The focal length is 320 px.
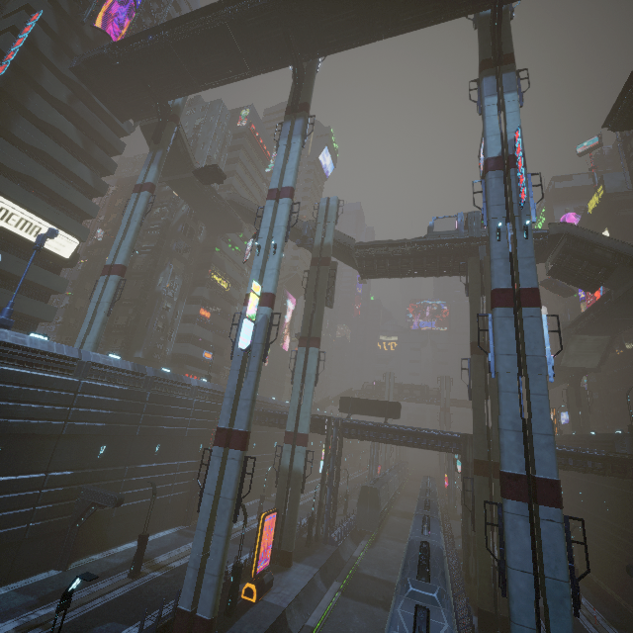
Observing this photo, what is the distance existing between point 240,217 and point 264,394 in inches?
1502

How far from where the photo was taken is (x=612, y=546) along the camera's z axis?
29.7 m

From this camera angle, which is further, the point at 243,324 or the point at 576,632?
the point at 576,632

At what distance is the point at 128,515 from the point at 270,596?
13598 mm

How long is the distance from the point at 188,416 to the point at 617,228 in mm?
67611

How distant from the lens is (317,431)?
35.7 m

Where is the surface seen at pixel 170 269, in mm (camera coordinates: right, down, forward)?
(-20324, -6545, 44094)

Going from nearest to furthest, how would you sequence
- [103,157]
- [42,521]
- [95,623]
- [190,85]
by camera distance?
[95,623] → [42,521] → [190,85] → [103,157]

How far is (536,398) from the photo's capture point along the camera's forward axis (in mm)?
14781

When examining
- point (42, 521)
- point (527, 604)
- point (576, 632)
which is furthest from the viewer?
point (576, 632)

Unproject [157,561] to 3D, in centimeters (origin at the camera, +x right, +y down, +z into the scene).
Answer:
(-1188, 1832, 2369)

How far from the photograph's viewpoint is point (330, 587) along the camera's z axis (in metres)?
23.9

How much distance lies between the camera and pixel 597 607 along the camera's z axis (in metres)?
25.8

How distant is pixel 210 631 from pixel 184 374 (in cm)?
3642

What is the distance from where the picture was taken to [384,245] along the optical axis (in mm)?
33781

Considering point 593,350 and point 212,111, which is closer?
point 593,350

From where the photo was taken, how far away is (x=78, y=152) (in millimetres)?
33906

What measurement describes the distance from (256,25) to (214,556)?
37.8 meters

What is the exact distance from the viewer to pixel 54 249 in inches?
1209

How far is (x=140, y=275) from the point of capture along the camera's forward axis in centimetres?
4491

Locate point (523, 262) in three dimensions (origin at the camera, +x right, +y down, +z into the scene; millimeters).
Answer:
(11140, -2898, 17016)

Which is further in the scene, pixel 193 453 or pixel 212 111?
pixel 212 111

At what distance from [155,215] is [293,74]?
30.4 meters
